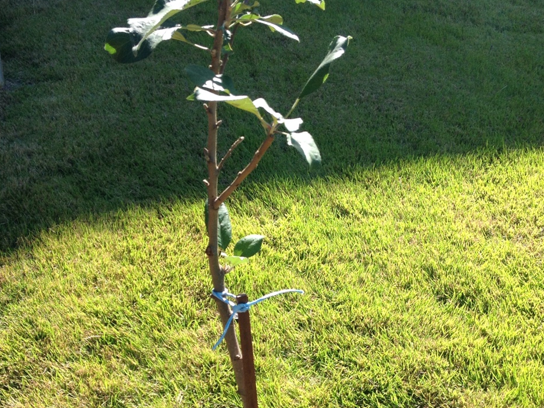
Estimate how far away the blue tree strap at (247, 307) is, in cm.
120.2
